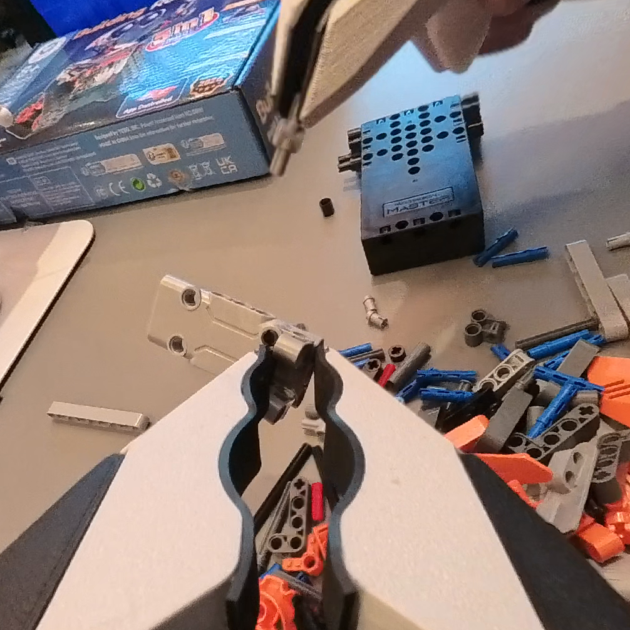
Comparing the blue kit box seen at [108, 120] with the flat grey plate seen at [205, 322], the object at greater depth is the blue kit box.
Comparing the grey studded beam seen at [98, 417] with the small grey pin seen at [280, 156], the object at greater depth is the grey studded beam.
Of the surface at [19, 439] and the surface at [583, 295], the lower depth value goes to the surface at [583, 295].
